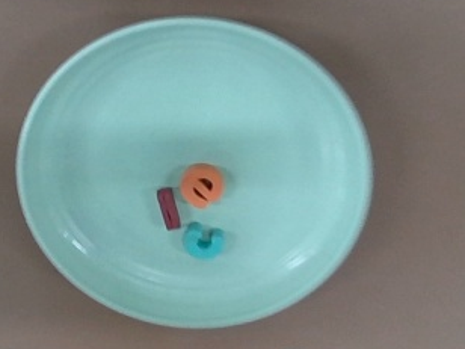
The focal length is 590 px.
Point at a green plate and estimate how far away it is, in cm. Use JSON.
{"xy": [166, 94], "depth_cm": 32.6}
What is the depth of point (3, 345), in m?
0.42
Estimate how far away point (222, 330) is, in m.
0.41
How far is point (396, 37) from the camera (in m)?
0.31
